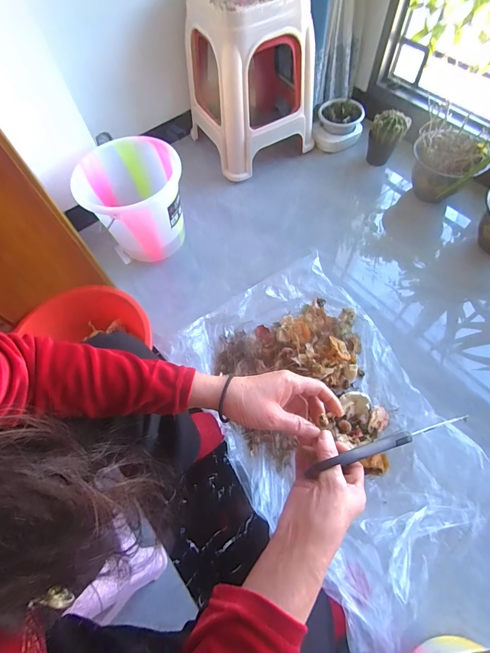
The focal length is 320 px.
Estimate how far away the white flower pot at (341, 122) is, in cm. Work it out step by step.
Endpoints: (338, 98), (338, 152)
True size ≈ 21.4 cm
Size in the image = 152 − 98 = 54 px
Depth = focal length × true size / size in the image = 320 × 21.4 / 54 = 126.8 cm
